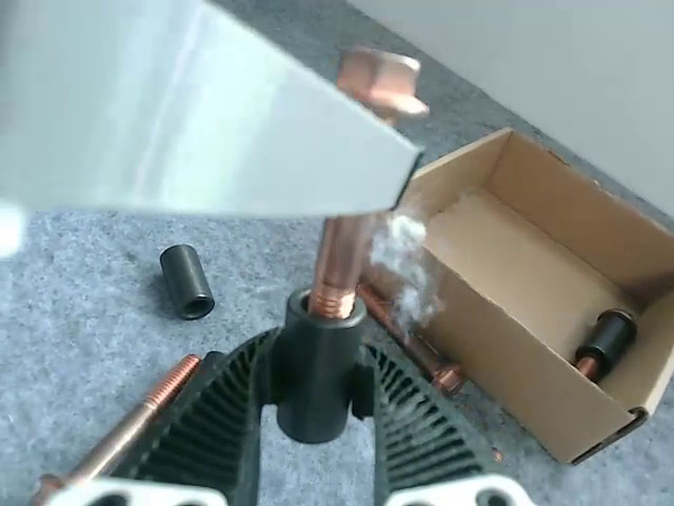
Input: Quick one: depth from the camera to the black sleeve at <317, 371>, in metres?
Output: 0.105 m
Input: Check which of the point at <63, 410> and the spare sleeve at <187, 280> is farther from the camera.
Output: The spare sleeve at <187, 280>
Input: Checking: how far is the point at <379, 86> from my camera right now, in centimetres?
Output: 8.9 cm
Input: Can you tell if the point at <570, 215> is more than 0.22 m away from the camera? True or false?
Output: True
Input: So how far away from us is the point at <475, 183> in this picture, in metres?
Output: 0.343 m
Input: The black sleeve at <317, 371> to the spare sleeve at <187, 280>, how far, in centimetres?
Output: 13.5 cm
